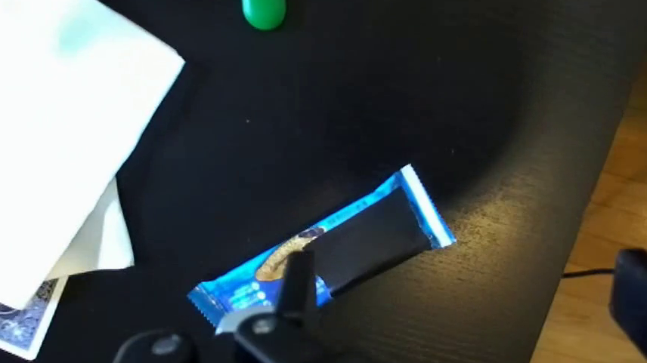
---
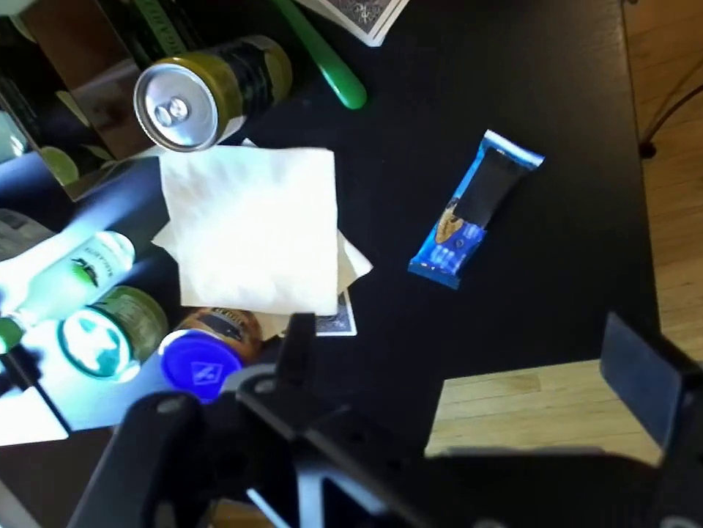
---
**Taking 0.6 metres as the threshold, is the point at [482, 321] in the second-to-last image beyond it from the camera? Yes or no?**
No

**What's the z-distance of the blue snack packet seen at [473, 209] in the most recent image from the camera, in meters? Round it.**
About 0.46 metres

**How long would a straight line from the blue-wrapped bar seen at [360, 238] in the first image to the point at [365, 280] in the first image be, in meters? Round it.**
About 0.03 metres

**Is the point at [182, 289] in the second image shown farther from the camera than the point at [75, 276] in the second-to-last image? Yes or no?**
Yes

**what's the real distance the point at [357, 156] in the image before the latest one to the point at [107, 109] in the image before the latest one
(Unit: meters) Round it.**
About 0.14 metres

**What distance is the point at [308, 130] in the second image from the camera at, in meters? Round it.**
About 0.47 metres

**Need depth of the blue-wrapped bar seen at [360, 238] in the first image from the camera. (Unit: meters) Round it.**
About 0.31 metres

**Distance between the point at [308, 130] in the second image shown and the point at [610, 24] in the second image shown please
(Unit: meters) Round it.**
About 0.25 metres

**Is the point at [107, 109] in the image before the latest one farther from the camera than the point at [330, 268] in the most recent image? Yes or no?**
No

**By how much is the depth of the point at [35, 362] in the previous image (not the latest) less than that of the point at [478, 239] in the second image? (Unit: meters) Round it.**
0.14 metres

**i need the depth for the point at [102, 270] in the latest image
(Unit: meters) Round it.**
About 0.53 metres

